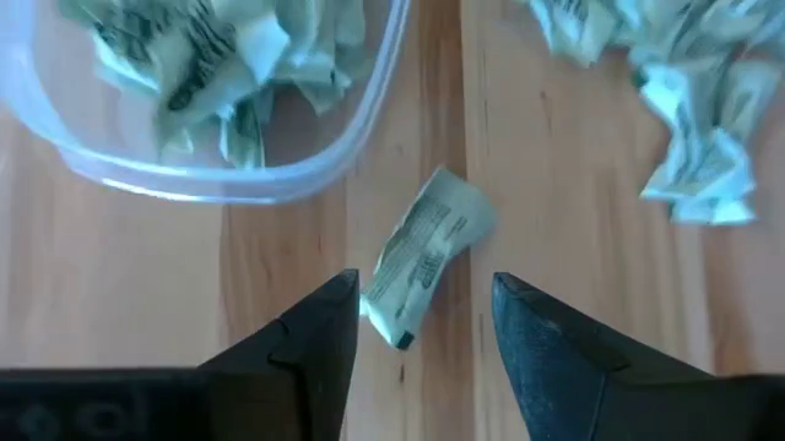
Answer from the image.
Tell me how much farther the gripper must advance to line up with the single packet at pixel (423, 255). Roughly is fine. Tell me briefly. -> Estimated 3cm.
